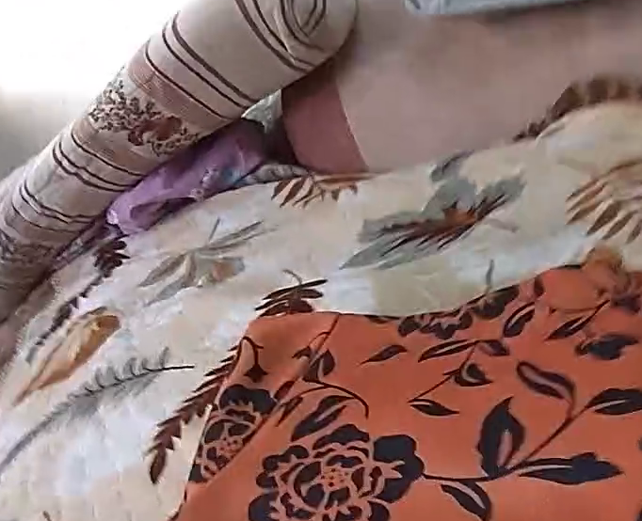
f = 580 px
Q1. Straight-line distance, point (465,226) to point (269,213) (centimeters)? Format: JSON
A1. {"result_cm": 25.8}

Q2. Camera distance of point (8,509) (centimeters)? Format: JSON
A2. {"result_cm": 41.2}

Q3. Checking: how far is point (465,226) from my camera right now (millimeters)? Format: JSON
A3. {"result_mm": 471}

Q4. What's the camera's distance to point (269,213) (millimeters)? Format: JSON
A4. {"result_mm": 658}

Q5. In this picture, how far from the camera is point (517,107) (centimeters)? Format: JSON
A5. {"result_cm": 58.1}

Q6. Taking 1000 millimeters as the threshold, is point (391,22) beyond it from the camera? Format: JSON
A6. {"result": false}

